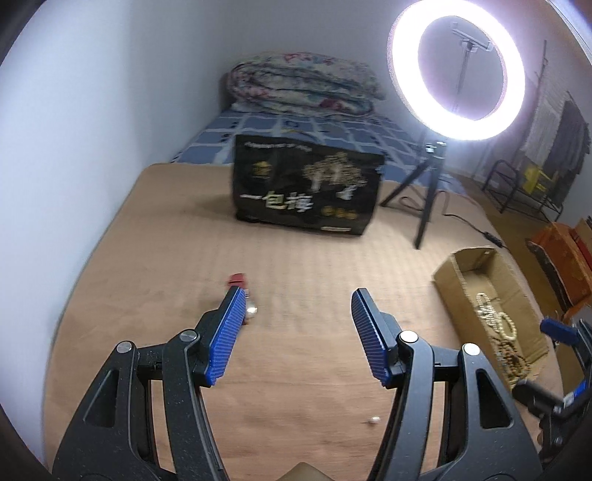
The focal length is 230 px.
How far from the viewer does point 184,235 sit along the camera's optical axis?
347 millimetres

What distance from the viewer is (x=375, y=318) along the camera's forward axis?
90 mm

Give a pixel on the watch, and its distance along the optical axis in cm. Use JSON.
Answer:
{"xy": [252, 311], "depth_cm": 27.1}

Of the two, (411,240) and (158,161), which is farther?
(158,161)

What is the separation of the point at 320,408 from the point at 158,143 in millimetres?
647

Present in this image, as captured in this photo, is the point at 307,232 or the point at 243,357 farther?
the point at 307,232

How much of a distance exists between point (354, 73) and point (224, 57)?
60.6 cm

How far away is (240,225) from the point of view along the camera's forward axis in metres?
0.381

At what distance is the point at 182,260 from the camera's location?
311 millimetres

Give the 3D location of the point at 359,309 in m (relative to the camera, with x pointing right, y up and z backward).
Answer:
(0.031, -0.034, -0.106)

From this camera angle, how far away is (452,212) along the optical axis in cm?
51.5

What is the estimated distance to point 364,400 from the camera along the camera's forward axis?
0.671 feet

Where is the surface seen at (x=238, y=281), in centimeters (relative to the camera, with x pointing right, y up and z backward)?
(-6.5, -4.6, -24.8)

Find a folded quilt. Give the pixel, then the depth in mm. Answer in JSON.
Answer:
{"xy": [303, 85], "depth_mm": 868}

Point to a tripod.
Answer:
(426, 192)

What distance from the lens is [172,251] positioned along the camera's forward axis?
0.318 meters

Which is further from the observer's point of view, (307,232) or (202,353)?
(307,232)

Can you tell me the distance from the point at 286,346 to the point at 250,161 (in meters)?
0.265

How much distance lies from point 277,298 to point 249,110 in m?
0.958

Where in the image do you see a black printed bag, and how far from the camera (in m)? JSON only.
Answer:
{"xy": [307, 185], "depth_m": 0.349}

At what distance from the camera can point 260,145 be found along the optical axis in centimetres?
31.4
